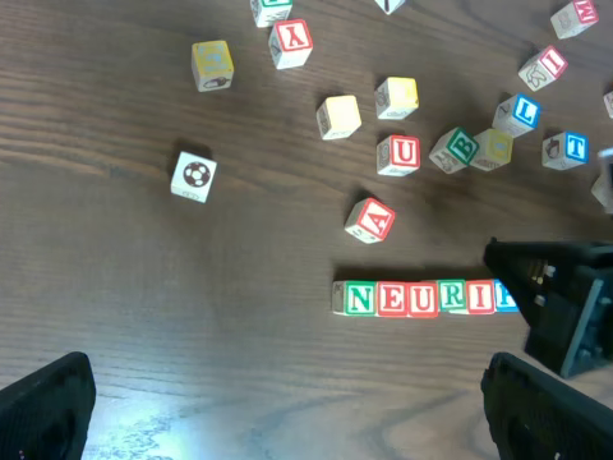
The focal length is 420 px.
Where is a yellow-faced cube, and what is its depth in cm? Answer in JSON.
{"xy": [212, 64], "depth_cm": 35.5}
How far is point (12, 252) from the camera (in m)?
0.324
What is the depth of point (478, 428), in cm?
40.0
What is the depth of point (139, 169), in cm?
35.8
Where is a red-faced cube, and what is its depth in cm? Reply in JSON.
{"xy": [400, 147], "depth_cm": 38.9}
